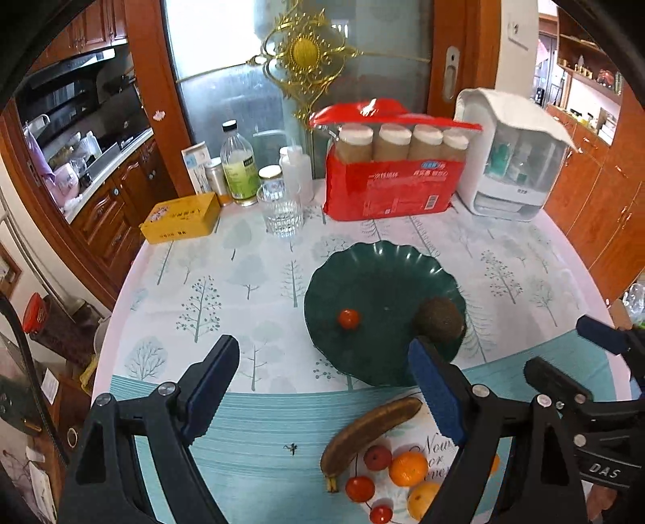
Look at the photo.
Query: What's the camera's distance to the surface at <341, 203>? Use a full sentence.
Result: Along the camera's viewing axis, the surface at <341, 203> is 0.449 metres out.
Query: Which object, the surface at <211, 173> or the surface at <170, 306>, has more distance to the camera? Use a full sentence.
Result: Between the surface at <211, 173> and the surface at <170, 306>, the greater distance from the camera belongs to the surface at <211, 173>.
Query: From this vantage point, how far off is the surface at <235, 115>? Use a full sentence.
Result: Looking through the camera, the surface at <235, 115> is about 0.480 metres away.
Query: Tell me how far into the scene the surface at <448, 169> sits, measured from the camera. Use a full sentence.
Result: From the viewpoint of this photo, the surface at <448, 169> is 0.395 metres away.
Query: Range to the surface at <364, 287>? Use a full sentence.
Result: By my estimate, the surface at <364, 287> is 0.381 metres from the camera.
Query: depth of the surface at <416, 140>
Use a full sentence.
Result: The surface at <416, 140> appears at a camera distance of 0.360 metres.
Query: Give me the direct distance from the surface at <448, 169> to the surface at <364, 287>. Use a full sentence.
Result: Measured in 3D, the distance from the surface at <448, 169> to the surface at <364, 287> is 0.280 metres.
